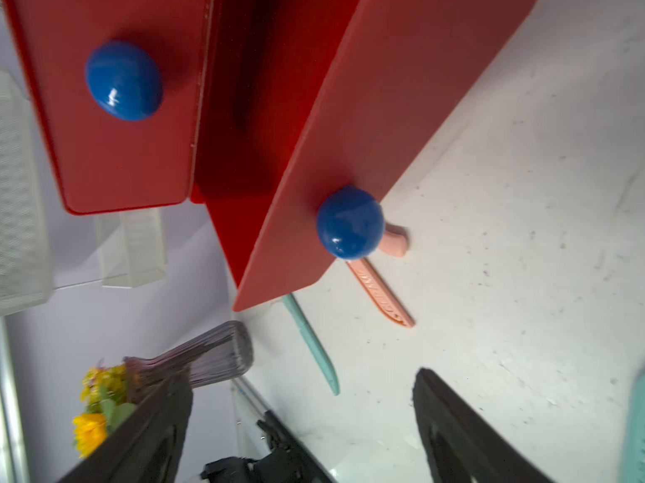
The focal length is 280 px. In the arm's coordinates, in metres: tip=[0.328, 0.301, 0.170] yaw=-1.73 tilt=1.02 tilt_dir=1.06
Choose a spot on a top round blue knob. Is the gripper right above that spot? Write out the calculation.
Top round blue knob: pixel (123, 75)
Spot straight below the gripper: (502, 292)
Error right in the image ≈ -0.085 m
Error up in the image ≈ 0.107 m
Image right, in the arm's axes = (cos(yaw), sin(yaw)) = (cos(-1.73), sin(-1.73)) = (-0.159, -0.987)
Image up, in the arm's axes = (-sin(yaw), cos(yaw)) = (0.987, -0.159)
Move = error right * image right + error up * image up = -0.085 * (-0.159, -0.987) + 0.107 * (0.987, -0.159) = (0.119, 0.067) m
Goal = tip + move = (0.328, 0.301) + (0.119, 0.067) = (0.447, 0.368) m
Distance to move = sqrt(0.119^2 + 0.067^2) = 0.137 m
Lined up (within 0.02 m)? 0.137 >= 0.02, so no
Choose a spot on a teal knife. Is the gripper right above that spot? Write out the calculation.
Teal knife: pixel (315, 343)
Spot straight below the gripper: (502, 292)
Error right in the image ≈ -0.193 m
Error up in the image ≈ -0.127 m
Image right, in the arm's axes = (cos(yaw), sin(yaw)) = (cos(-1.73), sin(-1.73)) = (-0.159, -0.987)
Image up, in the arm's axes = (-sin(yaw), cos(yaw)) = (0.987, -0.159)
Move = error right * image right + error up * image up = -0.193 * (-0.159, -0.987) + (-0.127) * (0.987, -0.159) = (-0.095, 0.211) m
Goal = tip + move = (0.328, 0.301) + (-0.095, 0.211) = (0.233, 0.512) m
Distance to move = sqrt((-0.095)^2 + 0.211^2) = 0.231 m
Lined up (within 0.02 m)? 0.231 >= 0.02, so no
